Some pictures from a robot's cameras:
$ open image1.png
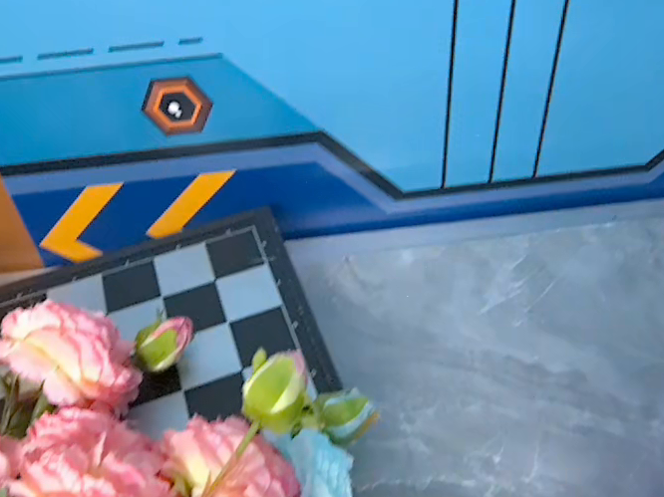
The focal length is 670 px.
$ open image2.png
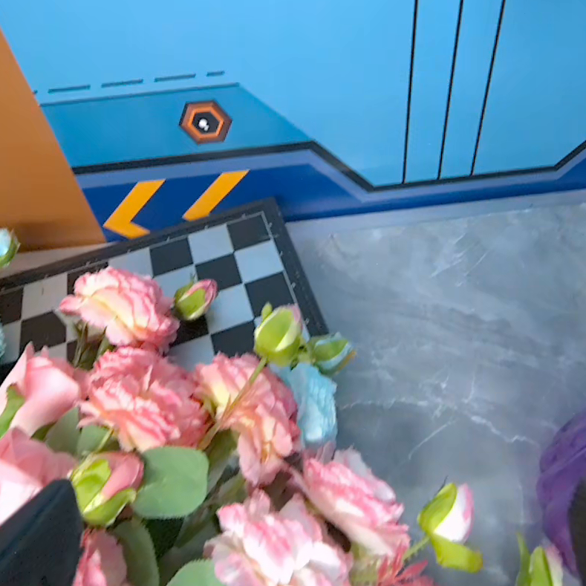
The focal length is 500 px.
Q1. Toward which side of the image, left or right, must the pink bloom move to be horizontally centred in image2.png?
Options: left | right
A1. right

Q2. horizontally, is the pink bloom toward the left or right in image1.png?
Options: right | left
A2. left

